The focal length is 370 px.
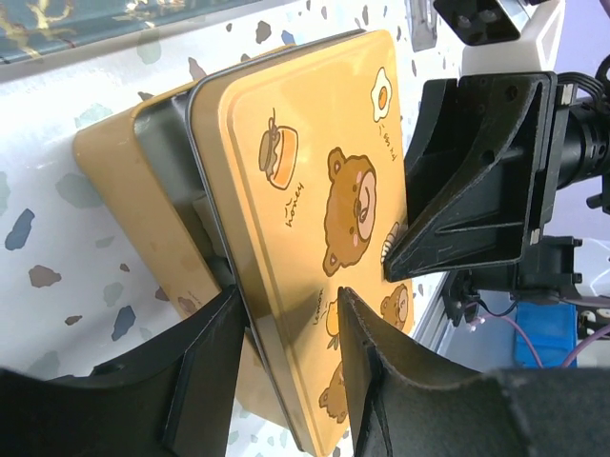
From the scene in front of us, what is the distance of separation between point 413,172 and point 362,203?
75 mm

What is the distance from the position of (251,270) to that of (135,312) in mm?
82

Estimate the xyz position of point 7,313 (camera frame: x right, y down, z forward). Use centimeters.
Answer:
(-11.3, 3.1, 13.7)

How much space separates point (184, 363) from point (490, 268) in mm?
545

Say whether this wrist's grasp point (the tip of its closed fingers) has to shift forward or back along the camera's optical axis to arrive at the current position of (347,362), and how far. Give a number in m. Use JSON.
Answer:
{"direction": "back", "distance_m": 0.036}

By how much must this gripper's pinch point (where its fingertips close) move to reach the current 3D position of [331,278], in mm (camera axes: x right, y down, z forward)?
(17, -4, 13)

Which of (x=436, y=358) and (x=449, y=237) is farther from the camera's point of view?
(x=449, y=237)

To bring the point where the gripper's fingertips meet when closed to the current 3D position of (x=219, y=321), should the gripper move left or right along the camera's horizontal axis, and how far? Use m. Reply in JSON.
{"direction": "left", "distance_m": 0.018}

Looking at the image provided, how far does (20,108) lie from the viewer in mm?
140

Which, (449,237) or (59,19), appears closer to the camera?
(59,19)

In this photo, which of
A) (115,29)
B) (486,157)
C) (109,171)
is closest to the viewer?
(109,171)

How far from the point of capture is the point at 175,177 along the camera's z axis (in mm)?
134

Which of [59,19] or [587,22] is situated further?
[587,22]

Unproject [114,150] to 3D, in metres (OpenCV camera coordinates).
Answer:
(-0.070, -0.029, 0.131)

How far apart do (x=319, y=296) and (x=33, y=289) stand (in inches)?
4.44

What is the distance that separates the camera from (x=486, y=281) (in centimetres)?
54.6

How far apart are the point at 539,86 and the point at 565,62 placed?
1.871 ft

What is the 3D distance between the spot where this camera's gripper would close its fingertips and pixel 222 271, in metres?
0.029

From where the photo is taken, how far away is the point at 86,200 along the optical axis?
15.8cm

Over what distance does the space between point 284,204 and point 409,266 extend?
104mm

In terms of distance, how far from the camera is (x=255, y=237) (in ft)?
0.398

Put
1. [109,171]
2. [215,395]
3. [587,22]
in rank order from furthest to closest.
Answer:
[587,22], [109,171], [215,395]

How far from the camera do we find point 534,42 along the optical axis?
19.5 centimetres

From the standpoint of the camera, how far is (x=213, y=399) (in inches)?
3.77

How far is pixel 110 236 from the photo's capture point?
0.545 ft

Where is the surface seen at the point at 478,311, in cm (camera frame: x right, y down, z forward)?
(28.2, 13.5, 62.1)

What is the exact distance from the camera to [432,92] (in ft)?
0.764
